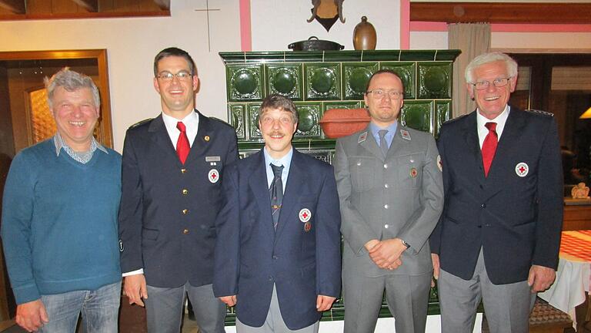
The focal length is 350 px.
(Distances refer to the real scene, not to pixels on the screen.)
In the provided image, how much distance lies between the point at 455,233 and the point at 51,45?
4011 mm

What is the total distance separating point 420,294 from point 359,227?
1.55ft

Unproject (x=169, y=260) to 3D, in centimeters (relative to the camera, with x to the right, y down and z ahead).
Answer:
(-59, 44, 166)

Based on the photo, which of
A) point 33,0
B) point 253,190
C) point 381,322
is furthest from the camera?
point 33,0

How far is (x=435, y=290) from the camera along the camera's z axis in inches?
110

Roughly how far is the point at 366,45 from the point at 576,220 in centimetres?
349

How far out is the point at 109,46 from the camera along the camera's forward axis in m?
3.57

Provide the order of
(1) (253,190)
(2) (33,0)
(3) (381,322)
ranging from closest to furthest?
(1) (253,190) → (3) (381,322) → (2) (33,0)

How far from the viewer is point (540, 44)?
4.17 meters

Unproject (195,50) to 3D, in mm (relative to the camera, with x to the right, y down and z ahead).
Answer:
(-1011, -1166, 3564)

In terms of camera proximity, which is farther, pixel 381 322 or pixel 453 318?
pixel 381 322

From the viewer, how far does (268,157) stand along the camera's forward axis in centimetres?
165

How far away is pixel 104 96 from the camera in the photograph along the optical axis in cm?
356

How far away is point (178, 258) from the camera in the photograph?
5.45ft

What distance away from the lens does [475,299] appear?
181 cm

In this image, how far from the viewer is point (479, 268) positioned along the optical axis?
1.76 m

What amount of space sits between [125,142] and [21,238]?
581 millimetres

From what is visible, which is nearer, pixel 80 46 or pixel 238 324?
pixel 238 324

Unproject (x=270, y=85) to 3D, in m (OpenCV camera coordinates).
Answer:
(-0.20, -0.67, 2.90)

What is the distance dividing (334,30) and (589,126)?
3.92 m

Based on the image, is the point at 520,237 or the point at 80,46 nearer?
the point at 520,237

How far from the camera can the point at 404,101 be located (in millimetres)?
2943

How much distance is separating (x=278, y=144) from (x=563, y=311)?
240 centimetres
